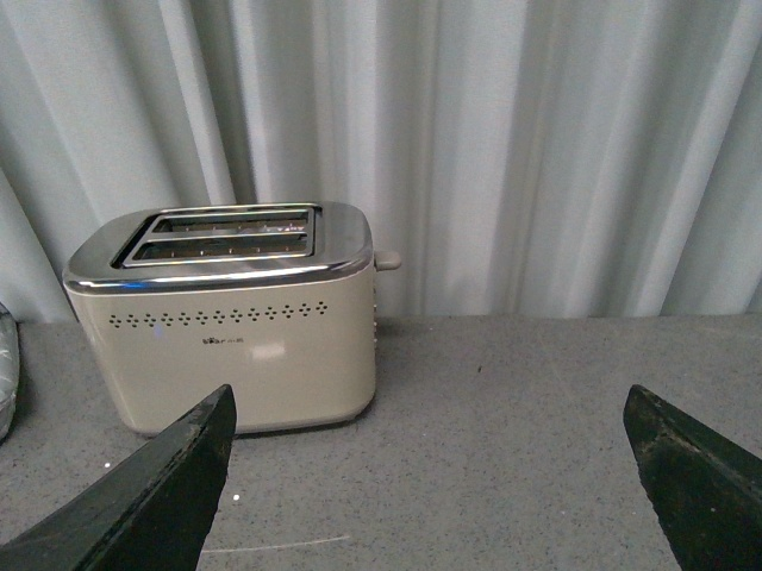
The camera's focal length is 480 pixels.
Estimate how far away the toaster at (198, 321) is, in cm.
38.5
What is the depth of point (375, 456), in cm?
43.1
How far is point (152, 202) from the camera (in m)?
0.545
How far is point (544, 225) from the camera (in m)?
0.604
